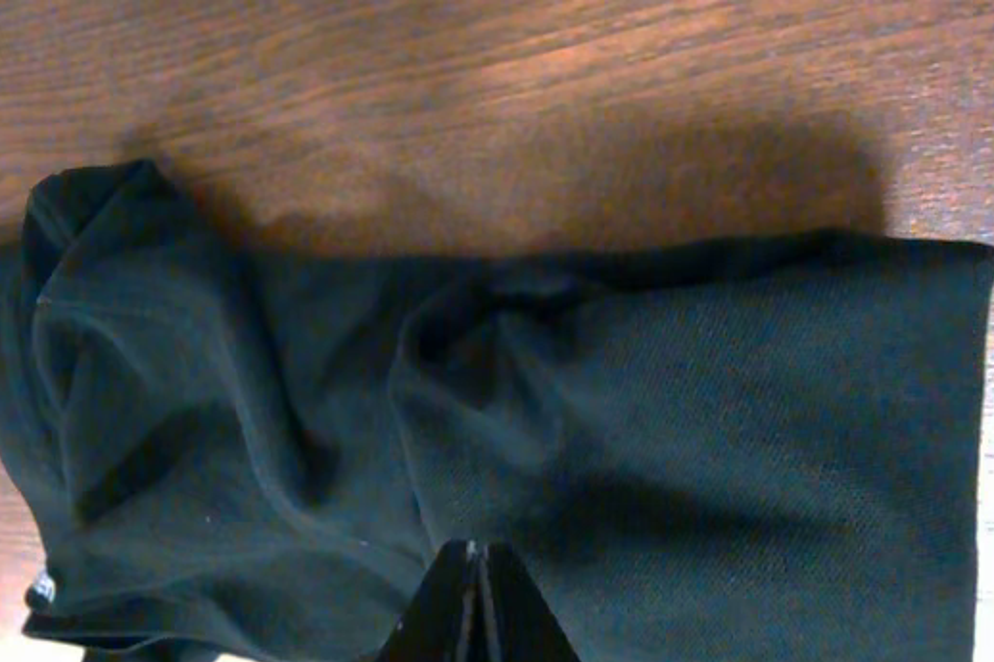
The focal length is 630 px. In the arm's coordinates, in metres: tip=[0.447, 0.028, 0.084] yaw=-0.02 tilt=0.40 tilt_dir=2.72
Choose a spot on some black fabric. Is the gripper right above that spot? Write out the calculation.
Black fabric: pixel (680, 415)
Where the gripper would land: (555, 447)
Gap right in the image ~ 0.026 m
Gap up in the image ~ 0.011 m
Image right, in the arm's axes = (cos(yaw), sin(yaw)) = (cos(-0.02), sin(-0.02)) = (1.000, -0.020)
Image up, in the arm's axes = (-sin(yaw), cos(yaw)) = (0.020, 1.000)
Move = gap right * image right + gap up * image up = 0.026 * (1.000, -0.020) + 0.011 * (0.020, 1.000) = (0.026, 0.010) m
Target = tip + move = (0.447, 0.028) + (0.026, 0.010) = (0.473, 0.038) m
Distance to move = sqrt(0.026**2 + 0.010**2) = 0.028 m
Lined up (within 0.02 m)? 0.028 >= 0.02, so no
